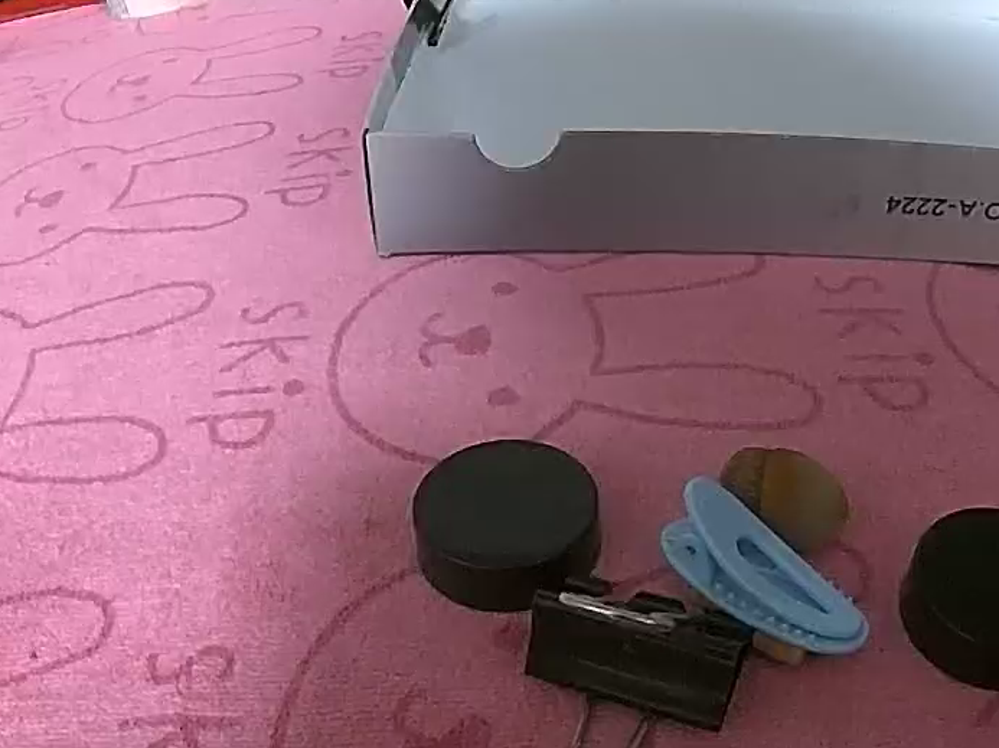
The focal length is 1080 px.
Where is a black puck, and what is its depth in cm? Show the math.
Pixel: (505, 515)
Edge pixels: (415, 532), (598, 519)
Apparent span = √((598 − 415)² + (532 − 519)²) = 183 px
True span ≈ 3.2 cm
Depth = focal length × true span ÷ apparent span = 1080 × 3.2 ÷ 183 = 18.9 cm
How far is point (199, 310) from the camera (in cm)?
25.8
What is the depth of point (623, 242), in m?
0.267
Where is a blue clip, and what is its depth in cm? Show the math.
Pixel: (721, 548)
Edge pixels: (686, 517), (837, 654)
Apparent span = √((837 − 686)² + (654 − 517)²) = 204 px
True span ≈ 3.4 cm
Depth = focal length × true span ÷ apparent span = 1080 × 3.4 ÷ 204 = 18.0 cm
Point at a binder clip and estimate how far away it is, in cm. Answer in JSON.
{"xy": [640, 652], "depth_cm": 16.8}
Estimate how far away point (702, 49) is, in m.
0.373
